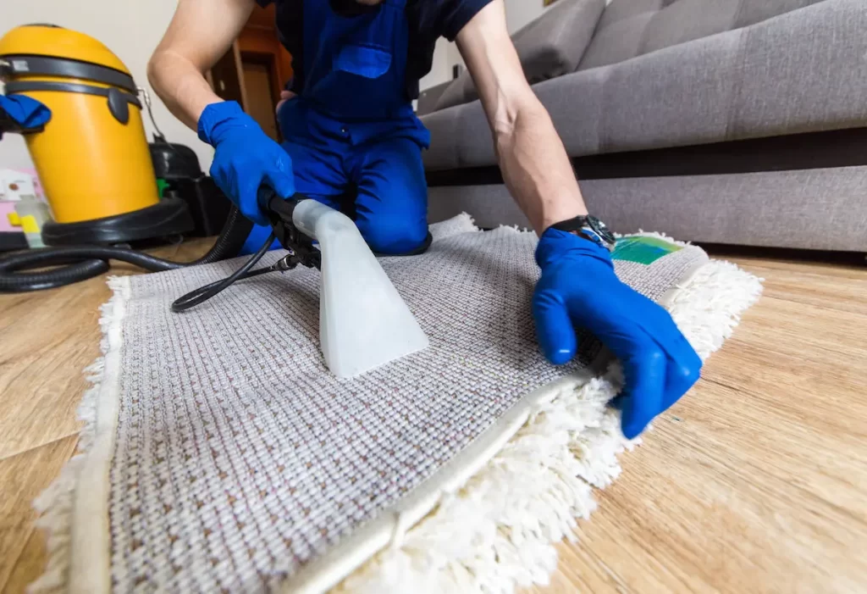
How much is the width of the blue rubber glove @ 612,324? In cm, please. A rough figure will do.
Close to 10 centimetres.
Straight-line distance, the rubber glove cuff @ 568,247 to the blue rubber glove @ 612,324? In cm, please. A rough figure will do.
The distance is about 14 centimetres.
